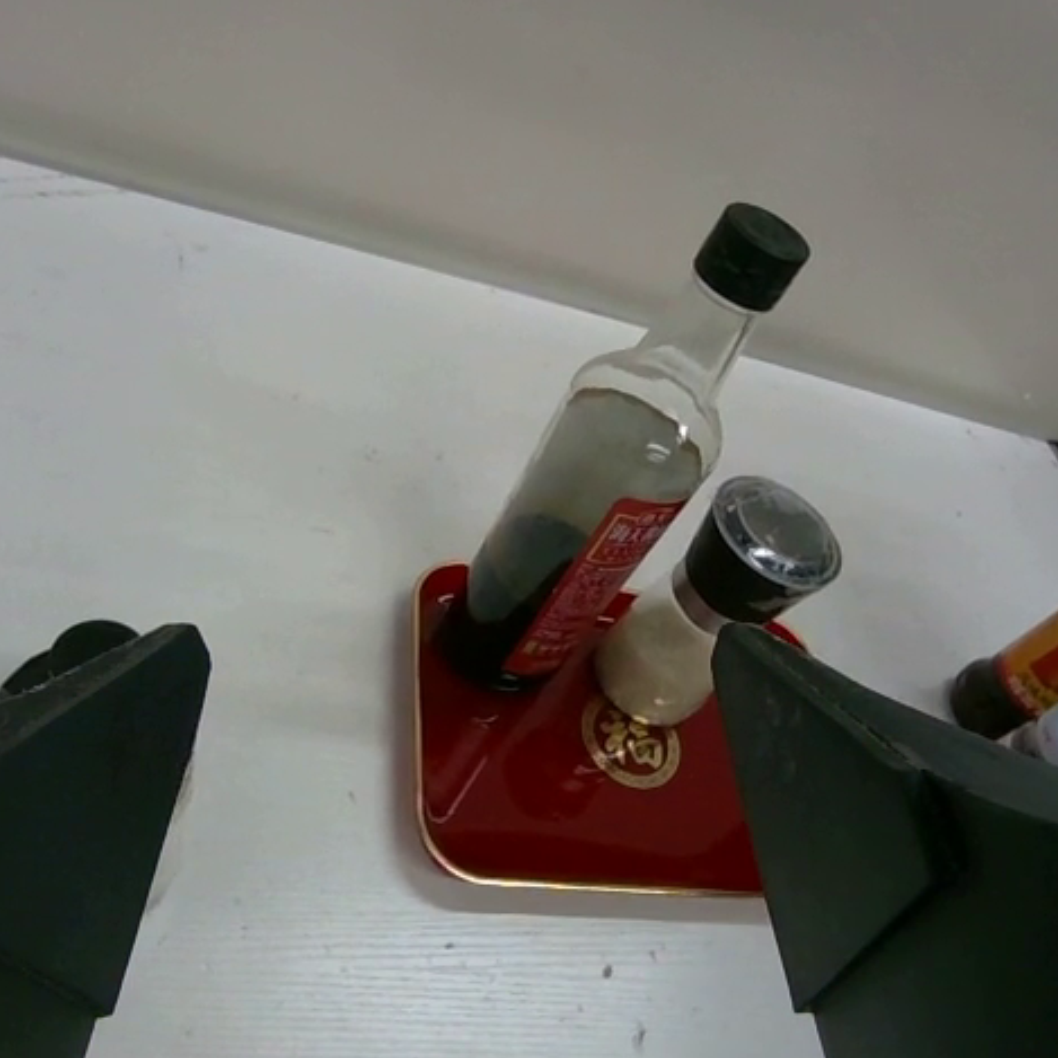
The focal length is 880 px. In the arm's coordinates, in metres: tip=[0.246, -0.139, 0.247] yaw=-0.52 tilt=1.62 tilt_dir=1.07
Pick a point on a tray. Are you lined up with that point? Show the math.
Tray: pixel (542, 788)
Going straight down, the gripper lands at: (235, 1014)
Offset right in the picture ≈ 0.122 m
Offset up in the picture ≈ 0.107 m
Picture right, in the arm's axes = (cos(yaw), sin(yaw)) = (cos(-0.52), sin(-0.52)) = (0.868, -0.497)
Picture up, in the arm's axes = (-sin(yaw), cos(yaw)) = (0.497, 0.868)
Move = offset right · picture right + offset up · picture up = 0.122 · (0.868, -0.497) + 0.107 · (0.497, 0.868) = (0.159, 0.032) m
Goal = tip + move = (0.246, -0.139) + (0.159, 0.032) = (0.405, -0.107) m
Length of the move = √(0.159² + 0.032²) = 0.162 m
Lined up (within 0.02 m)? 0.162 ≥ 0.02, so no
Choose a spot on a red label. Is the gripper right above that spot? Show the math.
Red label: pixel (632, 524)
Going straight down, the gripper lands at: (235, 1014)
Offset right in the picture ≈ 0.101 m
Offset up in the picture ≈ 0.145 m
Picture right, in the arm's axes = (cos(yaw), sin(yaw)) = (cos(-0.52), sin(-0.52)) = (0.868, -0.497)
Picture up, in the arm's axes = (-sin(yaw), cos(yaw)) = (0.497, 0.868)
Move = offset right · picture right + offset up · picture up = 0.101 · (0.868, -0.497) + 0.145 · (0.497, 0.868) = (0.160, 0.076) m
Goal = tip + move = (0.246, -0.139) + (0.160, 0.076) = (0.406, -0.063) m
Length of the move = √(0.160² + 0.076²) = 0.177 m
Lined up (within 0.02 m)? 0.177 ≥ 0.02, so no
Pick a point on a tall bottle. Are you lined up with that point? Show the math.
Tall bottle: pixel (628, 445)
Going straight down, the gripper lands at: (235, 1014)
Offset right in the picture ≈ 0.087 m
Offset up in the picture ≈ 0.157 m
Picture right, in the arm's axes = (cos(yaw), sin(yaw)) = (cos(-0.52), sin(-0.52)) = (0.868, -0.497)
Picture up, in the arm's axes = (-sin(yaw), cos(yaw)) = (0.497, 0.868)
Move = offset right · picture right + offset up · picture up = 0.087 · (0.868, -0.497) + 0.157 · (0.497, 0.868) = (0.154, 0.093) m
Goal = tip + move = (0.246, -0.139) + (0.154, 0.093) = (0.400, -0.046) m
Length of the move = √(0.154² + 0.093²) = 0.180 m
Lined up (within 0.02 m)? 0.180 ≥ 0.02, so no
